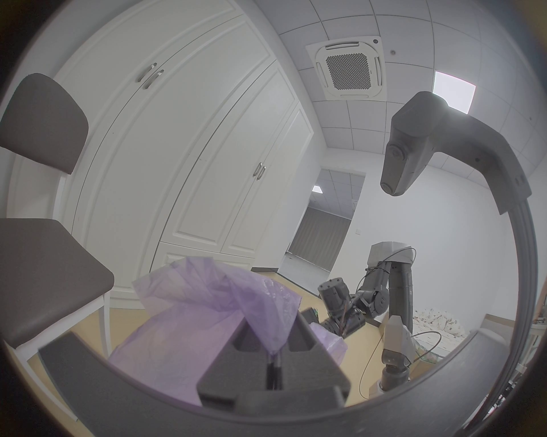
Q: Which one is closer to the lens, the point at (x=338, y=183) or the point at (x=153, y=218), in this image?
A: The point at (x=153, y=218)
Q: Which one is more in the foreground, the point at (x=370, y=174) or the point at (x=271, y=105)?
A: The point at (x=271, y=105)
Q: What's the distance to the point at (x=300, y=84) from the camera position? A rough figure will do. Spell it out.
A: One thousand six hundred fifty-two millimetres
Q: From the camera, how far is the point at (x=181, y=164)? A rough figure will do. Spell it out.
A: Five hundred eighty-one millimetres
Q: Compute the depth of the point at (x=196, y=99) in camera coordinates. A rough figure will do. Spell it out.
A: Five hundred eight millimetres
